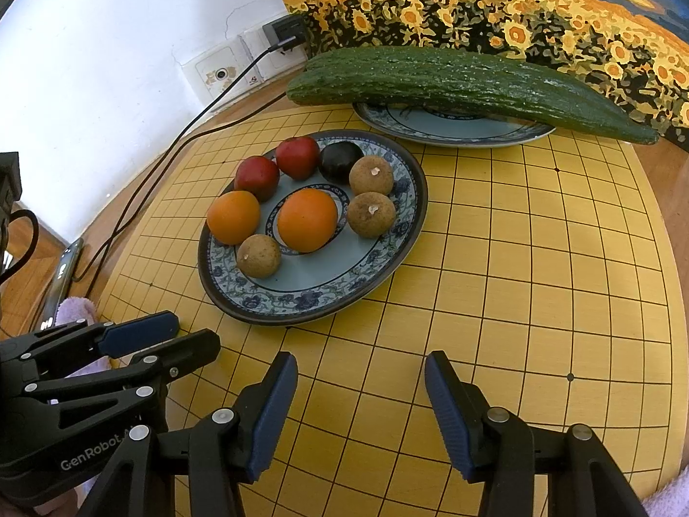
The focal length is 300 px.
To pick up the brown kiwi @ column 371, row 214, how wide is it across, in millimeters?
23 millimeters
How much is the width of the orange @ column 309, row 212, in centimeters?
3.0 centimeters
